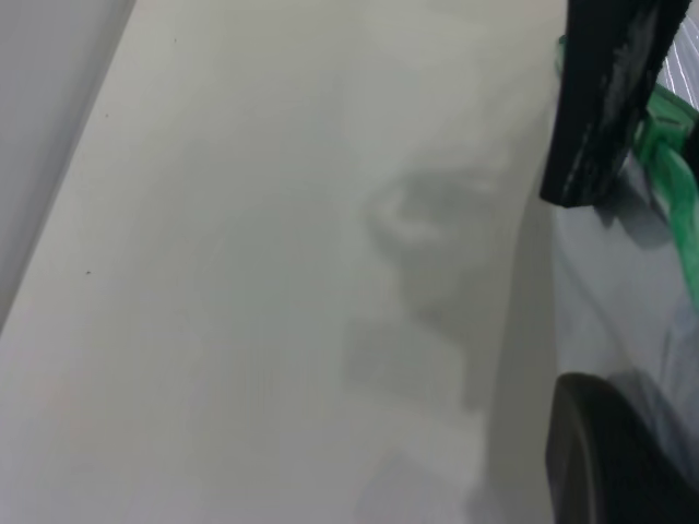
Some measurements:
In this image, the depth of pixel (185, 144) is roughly 32.3 cm.
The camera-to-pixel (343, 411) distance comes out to 24.6 cm.
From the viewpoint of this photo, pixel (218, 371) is 26.2 cm away.
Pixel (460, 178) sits 28.6 cm from the camera.
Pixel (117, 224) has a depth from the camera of 30.6 cm.
